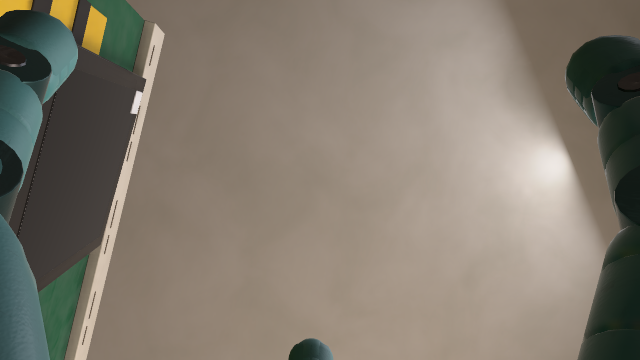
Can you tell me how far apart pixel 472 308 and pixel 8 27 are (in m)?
1.894

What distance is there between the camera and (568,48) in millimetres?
1723

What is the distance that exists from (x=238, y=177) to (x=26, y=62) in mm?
1498

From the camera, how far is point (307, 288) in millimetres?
1661

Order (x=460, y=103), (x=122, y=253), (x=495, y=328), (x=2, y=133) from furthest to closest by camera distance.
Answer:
(x=495, y=328)
(x=460, y=103)
(x=122, y=253)
(x=2, y=133)

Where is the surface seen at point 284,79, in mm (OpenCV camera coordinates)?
(-126, -355, 1564)

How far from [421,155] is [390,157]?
0.400ft

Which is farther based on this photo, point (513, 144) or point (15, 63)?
point (513, 144)

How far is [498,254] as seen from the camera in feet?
5.810

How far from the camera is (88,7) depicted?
472 millimetres

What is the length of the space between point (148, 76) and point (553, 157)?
159.0cm

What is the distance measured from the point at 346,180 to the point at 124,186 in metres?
0.969

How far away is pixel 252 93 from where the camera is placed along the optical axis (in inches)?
61.11

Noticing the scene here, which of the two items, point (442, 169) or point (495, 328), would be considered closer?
point (442, 169)

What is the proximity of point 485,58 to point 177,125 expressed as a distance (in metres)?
1.159

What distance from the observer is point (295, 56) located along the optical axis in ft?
5.124

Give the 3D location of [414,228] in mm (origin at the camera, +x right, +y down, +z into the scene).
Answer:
(364, 187, 1702)

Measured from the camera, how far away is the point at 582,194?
1.801m

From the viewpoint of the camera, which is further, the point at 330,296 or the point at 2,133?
the point at 330,296

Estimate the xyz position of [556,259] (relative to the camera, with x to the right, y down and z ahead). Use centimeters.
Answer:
(97.0, 32.6, 181.5)

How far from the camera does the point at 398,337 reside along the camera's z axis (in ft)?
5.712

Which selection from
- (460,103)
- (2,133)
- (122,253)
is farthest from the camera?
(460,103)

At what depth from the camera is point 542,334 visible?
6.046 ft
